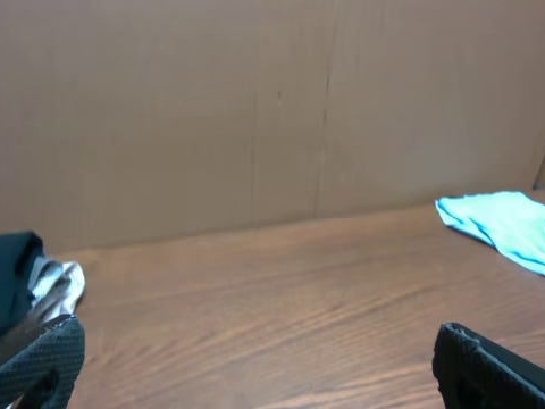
the depth at the point at (337, 294)?
~56.1 centimetres.

closest to cam between the point at (242, 375) and the point at (464, 72)?
The point at (242, 375).

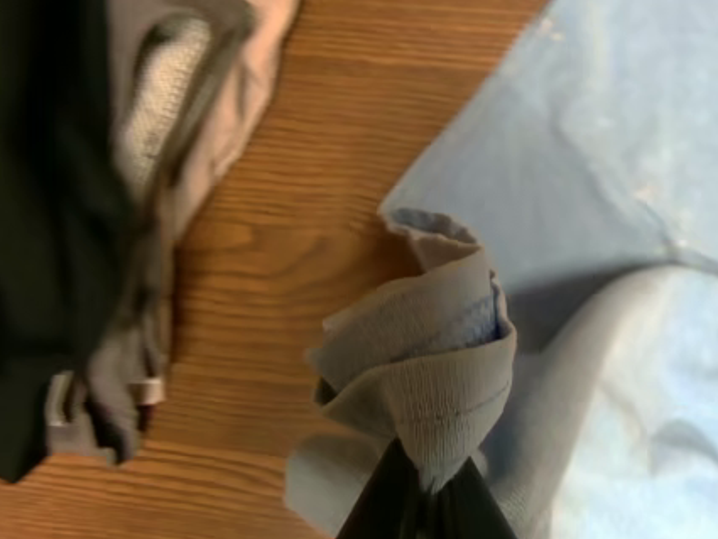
the depth at the point at (272, 451)?
~30.4 centimetres.

closest to cam between the point at (43, 365) and the point at (130, 257)?
The point at (43, 365).

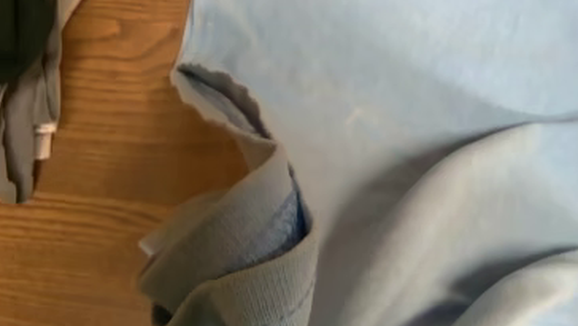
the depth at the point at (153, 107)?
~35.7 centimetres.

closest to cam between the point at (146, 129) and the point at (305, 287)?
The point at (305, 287).

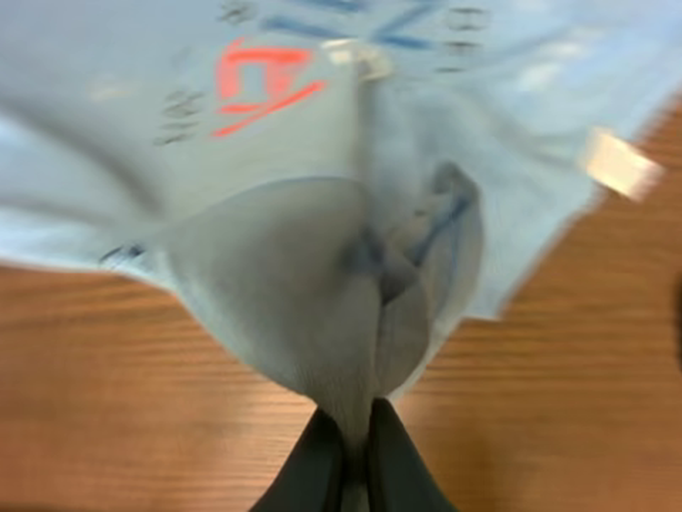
the depth at the point at (523, 202)?
~28.0 centimetres.

